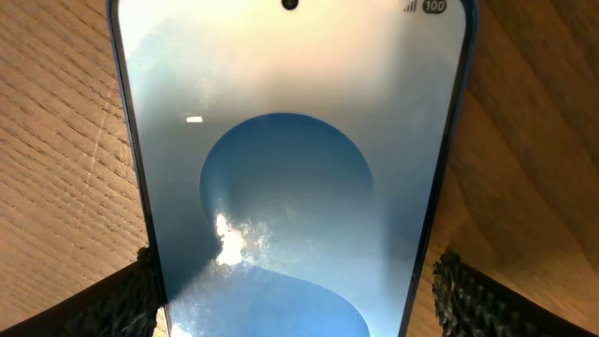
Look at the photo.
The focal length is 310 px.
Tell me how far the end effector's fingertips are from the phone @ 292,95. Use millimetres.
58 millimetres.
